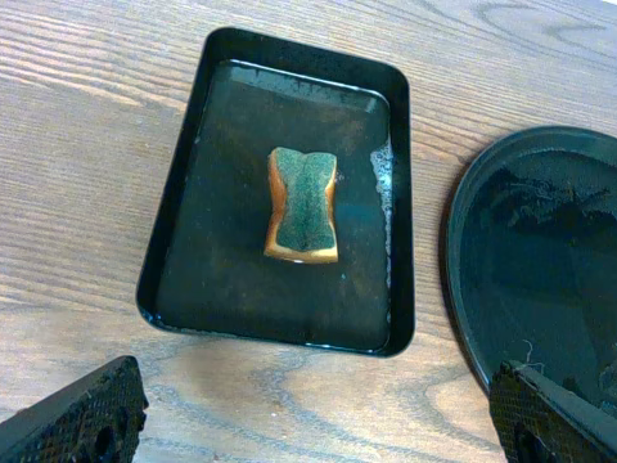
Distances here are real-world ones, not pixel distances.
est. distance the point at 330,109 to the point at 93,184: 216 mm
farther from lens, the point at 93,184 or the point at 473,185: The point at 473,185
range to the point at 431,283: 349 mm
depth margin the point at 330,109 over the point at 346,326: 80 mm
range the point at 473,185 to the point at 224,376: 275 mm
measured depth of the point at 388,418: 297 mm
